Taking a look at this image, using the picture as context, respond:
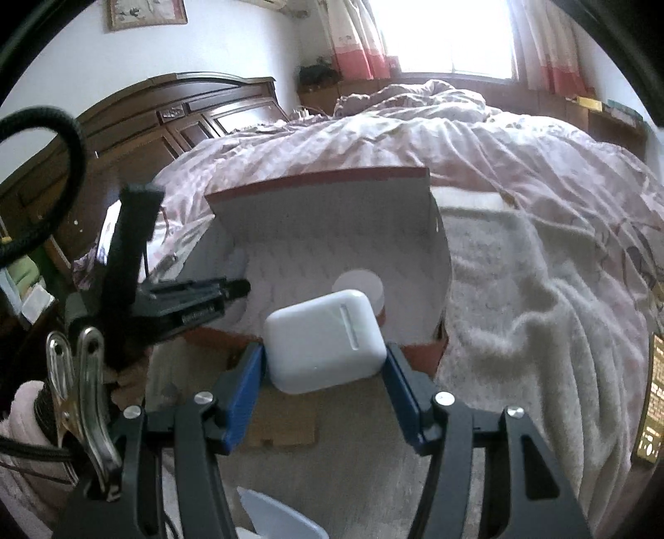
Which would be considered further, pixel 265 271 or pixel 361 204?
pixel 265 271

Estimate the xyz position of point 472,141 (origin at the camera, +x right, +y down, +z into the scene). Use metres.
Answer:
(0.304, -0.286, 0.384)

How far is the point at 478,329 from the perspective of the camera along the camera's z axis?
187 millimetres

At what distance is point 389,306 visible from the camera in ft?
0.735

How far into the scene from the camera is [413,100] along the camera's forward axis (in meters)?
0.794

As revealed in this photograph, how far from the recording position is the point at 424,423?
2.50 inches

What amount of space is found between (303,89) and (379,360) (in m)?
2.605

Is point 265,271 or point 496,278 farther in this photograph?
point 265,271

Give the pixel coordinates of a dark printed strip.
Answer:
(654, 398)

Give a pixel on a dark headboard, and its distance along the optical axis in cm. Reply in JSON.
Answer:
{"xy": [174, 125], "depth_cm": 92.2}

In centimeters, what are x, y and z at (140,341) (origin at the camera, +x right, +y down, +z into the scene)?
(-11.4, 3.7, 12.8)

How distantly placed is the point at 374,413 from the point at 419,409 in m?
0.119

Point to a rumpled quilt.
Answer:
(436, 100)

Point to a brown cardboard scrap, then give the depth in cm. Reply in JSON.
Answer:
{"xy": [282, 419], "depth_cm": 18.4}

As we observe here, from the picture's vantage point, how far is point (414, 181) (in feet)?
0.717

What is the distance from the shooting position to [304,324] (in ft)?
0.357

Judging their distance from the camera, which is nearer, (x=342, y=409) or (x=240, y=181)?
(x=342, y=409)

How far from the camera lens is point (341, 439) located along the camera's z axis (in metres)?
0.163

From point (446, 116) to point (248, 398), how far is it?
92.7cm

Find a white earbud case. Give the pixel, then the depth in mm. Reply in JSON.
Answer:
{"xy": [324, 344], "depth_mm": 103}

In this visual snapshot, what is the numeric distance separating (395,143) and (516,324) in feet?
1.364

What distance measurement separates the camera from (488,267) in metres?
0.221
